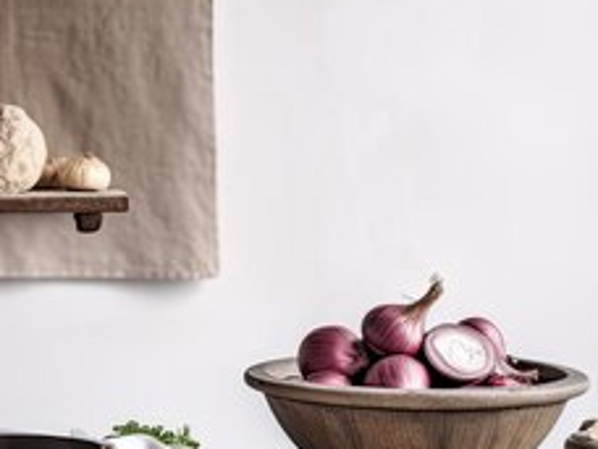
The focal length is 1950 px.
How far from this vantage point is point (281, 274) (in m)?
4.36

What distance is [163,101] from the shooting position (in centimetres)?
431

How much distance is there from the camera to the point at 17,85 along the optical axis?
14.1 ft

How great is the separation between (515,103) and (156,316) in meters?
0.93

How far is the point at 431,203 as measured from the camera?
438cm

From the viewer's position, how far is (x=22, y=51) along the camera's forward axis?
14.1 feet

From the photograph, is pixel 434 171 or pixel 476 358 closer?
pixel 476 358

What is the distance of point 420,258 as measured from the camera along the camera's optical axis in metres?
4.38

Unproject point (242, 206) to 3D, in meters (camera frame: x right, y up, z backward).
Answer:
(-0.13, 0.04, -4.35)

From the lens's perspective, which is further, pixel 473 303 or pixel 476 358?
pixel 473 303

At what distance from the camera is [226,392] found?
4366 mm

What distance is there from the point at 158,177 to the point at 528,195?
2.70 feet

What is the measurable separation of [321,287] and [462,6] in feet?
2.27

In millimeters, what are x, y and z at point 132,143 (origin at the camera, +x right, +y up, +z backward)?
(-368, 180, -4308)

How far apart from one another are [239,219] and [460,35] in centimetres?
63

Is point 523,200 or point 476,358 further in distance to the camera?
point 523,200

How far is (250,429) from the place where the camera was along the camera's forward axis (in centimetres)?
439

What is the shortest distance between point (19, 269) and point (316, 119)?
736 millimetres

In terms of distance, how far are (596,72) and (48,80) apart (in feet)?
3.98

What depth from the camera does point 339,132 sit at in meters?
4.36

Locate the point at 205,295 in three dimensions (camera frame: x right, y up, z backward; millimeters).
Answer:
(-208, -158, -4356)
